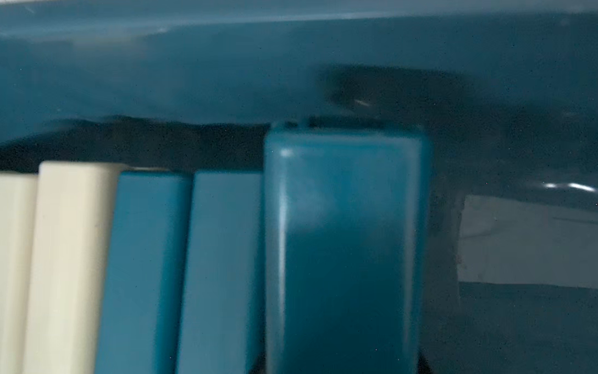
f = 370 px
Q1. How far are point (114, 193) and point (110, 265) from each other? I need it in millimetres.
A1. ~19 mm

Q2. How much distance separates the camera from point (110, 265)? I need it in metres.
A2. 0.113 m.

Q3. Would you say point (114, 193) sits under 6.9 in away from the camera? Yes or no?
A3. Yes.

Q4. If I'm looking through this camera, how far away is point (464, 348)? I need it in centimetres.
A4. It's roughly 11.1 cm from the lens.

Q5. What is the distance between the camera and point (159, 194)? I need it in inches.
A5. Roughly 4.2 in from the viewpoint.

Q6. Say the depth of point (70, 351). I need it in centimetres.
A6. I'd estimate 11.7 cm.

